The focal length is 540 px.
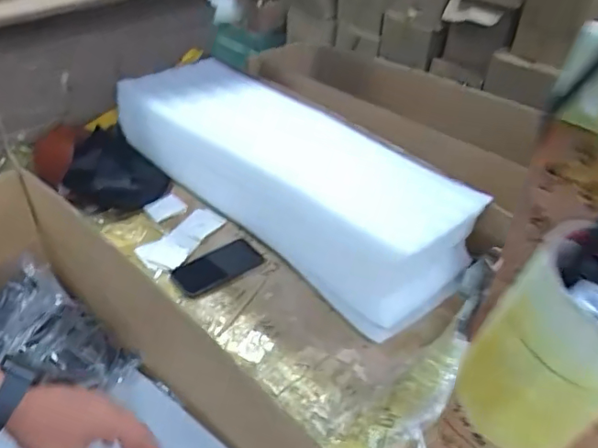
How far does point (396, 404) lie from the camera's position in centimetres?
77.9

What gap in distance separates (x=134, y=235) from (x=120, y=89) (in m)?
0.351

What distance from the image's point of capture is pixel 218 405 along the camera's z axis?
2.703 ft

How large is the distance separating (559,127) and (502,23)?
227.2cm

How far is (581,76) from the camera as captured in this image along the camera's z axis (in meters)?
0.290

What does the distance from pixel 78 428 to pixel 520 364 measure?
426 millimetres

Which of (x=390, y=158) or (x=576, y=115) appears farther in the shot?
(x=390, y=158)

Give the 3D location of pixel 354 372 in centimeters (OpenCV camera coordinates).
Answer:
(8.5, 22.8, 83.0)

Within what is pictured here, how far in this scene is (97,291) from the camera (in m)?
0.992

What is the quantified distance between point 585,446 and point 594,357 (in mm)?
182

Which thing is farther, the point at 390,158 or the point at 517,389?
the point at 390,158

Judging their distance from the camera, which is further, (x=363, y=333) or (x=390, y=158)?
(x=390, y=158)

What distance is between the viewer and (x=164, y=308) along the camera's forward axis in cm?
81.9

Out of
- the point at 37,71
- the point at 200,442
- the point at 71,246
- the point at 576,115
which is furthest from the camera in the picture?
the point at 37,71

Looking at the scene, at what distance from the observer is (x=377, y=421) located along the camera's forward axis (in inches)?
29.84

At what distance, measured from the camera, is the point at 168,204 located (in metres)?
1.129

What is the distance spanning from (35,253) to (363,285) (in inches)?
25.17

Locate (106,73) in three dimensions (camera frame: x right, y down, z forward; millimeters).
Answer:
(-436, -341, 1225)

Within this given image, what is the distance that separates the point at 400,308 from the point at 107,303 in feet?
1.746

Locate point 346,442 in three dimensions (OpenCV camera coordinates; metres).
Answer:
(0.065, 0.300, 0.740)

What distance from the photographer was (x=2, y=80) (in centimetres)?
114.7

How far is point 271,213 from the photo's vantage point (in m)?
1.002

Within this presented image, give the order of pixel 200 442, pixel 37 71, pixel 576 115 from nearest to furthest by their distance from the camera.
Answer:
pixel 576 115
pixel 200 442
pixel 37 71
